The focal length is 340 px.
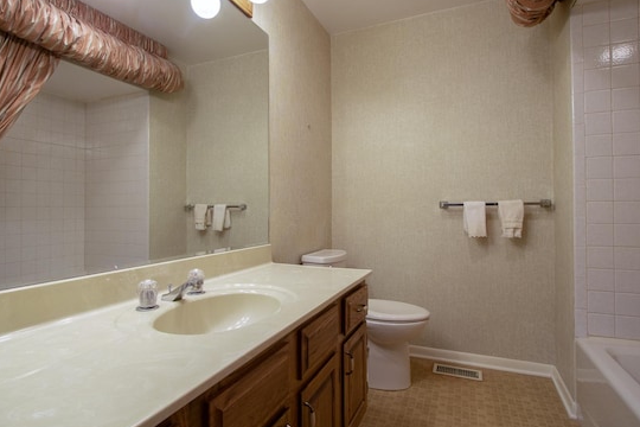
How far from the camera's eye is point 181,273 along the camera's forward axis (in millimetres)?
1208

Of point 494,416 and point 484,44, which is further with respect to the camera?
point 484,44

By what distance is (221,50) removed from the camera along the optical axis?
1.45 metres

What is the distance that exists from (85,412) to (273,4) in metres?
1.98

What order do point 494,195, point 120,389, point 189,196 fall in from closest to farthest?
1. point 120,389
2. point 189,196
3. point 494,195

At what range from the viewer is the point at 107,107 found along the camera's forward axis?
0.96 metres

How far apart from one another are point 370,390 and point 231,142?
1589mm

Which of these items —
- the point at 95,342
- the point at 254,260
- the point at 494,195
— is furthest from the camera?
the point at 494,195

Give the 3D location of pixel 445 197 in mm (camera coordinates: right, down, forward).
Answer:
(839, -112, 2360)

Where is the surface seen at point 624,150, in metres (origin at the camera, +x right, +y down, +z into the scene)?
(1.45, -0.31, 1.72)

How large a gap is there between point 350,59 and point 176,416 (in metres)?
2.60

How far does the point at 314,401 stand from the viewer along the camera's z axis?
104 centimetres

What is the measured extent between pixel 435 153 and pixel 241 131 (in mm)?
1406

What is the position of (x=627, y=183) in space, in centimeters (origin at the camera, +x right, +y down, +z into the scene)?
(146, -15, 171)

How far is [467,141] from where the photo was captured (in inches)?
91.0

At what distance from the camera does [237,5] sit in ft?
4.99

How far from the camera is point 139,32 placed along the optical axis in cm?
107

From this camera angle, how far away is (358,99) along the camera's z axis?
2.58m

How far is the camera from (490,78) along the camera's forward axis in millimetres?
2259

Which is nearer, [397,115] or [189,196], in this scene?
[189,196]

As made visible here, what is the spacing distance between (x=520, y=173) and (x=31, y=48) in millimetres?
2423

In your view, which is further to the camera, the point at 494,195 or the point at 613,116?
the point at 494,195

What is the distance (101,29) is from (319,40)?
1.79 m
